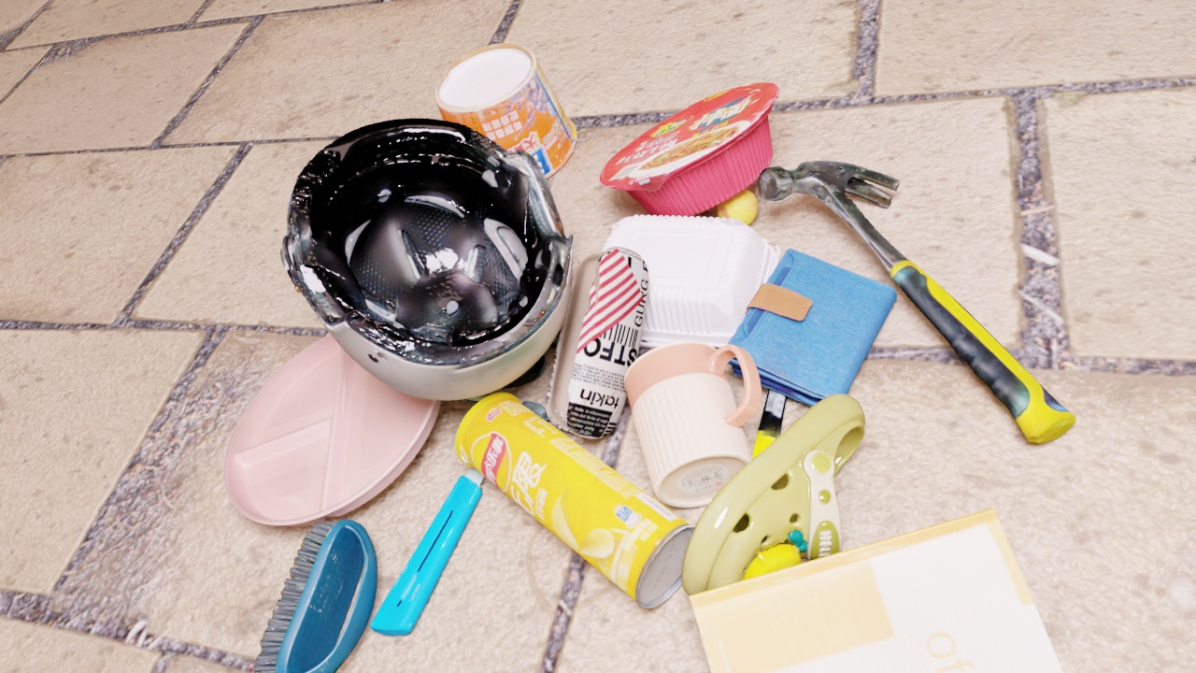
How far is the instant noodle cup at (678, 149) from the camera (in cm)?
84.3
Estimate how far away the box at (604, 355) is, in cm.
73.9
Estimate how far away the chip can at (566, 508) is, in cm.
67.5
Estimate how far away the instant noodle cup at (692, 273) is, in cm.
79.5
